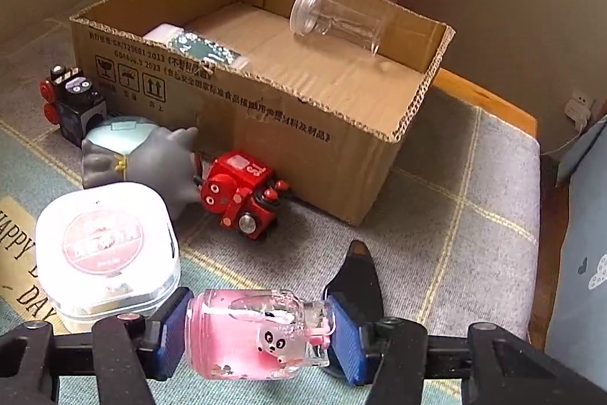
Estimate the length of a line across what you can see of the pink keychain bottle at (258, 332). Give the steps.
True size ≈ 2.8 cm
Opposite edges: (258, 380), (259, 290)
Size in the image = √((259 - 258)² + (380 - 290)²) = 90 px
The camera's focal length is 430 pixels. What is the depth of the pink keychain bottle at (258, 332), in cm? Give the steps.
Depth = focal length · true size / size in the image = 430 · 2.8 / 90 = 13.4 cm
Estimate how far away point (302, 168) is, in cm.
26.6
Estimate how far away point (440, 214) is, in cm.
30.3
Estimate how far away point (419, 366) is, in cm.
7.4
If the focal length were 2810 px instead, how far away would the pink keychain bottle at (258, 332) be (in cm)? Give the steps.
Depth = focal length · true size / size in the image = 2810 · 2.8 / 90 = 87.4 cm
